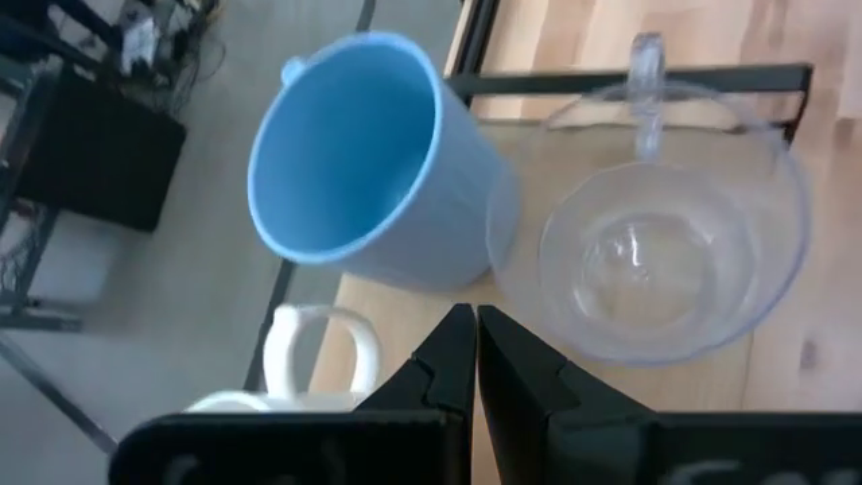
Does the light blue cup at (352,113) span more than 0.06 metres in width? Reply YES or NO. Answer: YES
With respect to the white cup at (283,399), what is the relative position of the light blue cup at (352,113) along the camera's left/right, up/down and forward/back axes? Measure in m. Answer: right 0.018 metres, up 0.109 metres, forward 0.032 metres
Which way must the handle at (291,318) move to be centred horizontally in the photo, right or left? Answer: right
